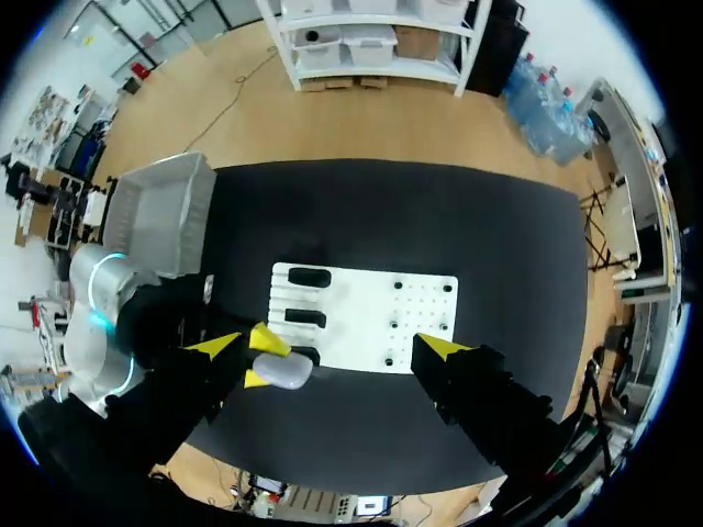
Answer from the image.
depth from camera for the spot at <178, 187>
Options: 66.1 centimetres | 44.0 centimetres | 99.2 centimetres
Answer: 44.0 centimetres
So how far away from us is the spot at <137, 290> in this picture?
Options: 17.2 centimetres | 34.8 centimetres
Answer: 17.2 centimetres
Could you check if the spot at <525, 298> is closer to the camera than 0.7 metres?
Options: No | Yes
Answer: Yes
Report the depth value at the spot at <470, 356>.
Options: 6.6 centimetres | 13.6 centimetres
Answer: 6.6 centimetres
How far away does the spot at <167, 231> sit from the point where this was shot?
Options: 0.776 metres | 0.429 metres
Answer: 0.429 metres
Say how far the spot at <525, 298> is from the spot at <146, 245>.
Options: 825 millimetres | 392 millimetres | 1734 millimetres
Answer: 825 millimetres
